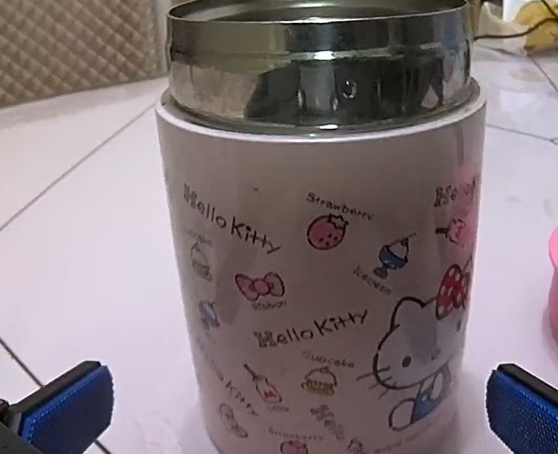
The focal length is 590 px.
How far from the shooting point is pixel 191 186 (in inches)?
5.05

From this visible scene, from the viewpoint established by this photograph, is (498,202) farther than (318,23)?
Yes

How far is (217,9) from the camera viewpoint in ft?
0.460

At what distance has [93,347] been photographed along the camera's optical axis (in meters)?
0.228

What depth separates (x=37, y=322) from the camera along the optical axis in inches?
9.57

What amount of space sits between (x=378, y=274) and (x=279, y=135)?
3.7cm

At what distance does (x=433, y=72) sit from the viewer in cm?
11.6

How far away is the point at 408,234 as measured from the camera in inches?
4.84

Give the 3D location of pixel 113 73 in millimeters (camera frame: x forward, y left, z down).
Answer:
(1182, 350, -323)

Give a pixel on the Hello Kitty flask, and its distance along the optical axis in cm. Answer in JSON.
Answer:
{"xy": [319, 248], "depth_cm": 12.2}

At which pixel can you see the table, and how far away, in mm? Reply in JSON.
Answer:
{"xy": [61, 194], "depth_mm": 363}

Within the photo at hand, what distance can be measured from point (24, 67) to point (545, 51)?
3.248ft

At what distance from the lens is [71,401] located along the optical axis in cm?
11.5

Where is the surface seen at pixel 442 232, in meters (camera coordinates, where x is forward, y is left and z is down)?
(0.128, -0.036, 0.001)

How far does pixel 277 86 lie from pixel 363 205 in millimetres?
29

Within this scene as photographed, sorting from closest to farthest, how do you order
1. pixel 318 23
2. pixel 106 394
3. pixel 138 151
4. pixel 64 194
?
pixel 318 23, pixel 106 394, pixel 64 194, pixel 138 151

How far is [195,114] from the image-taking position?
0.409 ft

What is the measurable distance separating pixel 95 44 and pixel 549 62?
903mm

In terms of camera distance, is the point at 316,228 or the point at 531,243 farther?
the point at 531,243
